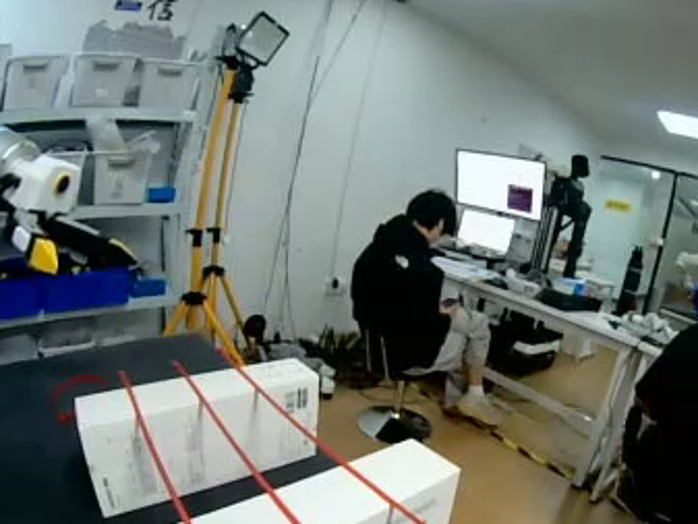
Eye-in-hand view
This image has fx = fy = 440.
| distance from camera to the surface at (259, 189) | 8.8ft |
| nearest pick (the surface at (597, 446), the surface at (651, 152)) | the surface at (597, 446) |
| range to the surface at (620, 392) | 4.9ft |
